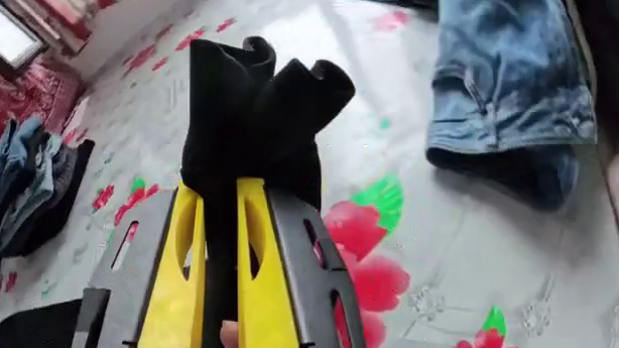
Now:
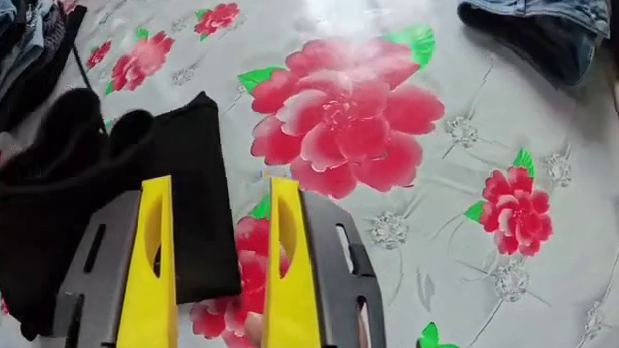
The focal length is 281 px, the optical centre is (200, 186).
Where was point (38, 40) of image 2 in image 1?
[48, 184]
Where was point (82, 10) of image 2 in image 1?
[90, 144]
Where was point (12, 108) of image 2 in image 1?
[26, 239]
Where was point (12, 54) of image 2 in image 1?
[24, 195]
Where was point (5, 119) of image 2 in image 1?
[20, 247]
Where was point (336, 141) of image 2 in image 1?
hidden
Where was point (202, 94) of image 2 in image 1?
hidden
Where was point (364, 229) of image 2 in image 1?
out of view
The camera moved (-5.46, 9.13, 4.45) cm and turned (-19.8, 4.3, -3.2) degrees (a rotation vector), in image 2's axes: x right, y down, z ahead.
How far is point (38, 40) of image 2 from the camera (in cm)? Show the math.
Same point in image 1: (48, 184)
Lens distortion: too large to triangulate
Depth ≈ 53.4 cm
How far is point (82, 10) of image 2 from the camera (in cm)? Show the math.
Same point in image 1: (90, 144)
Lens distortion: too large to triangulate
Depth ≈ 78.7 cm
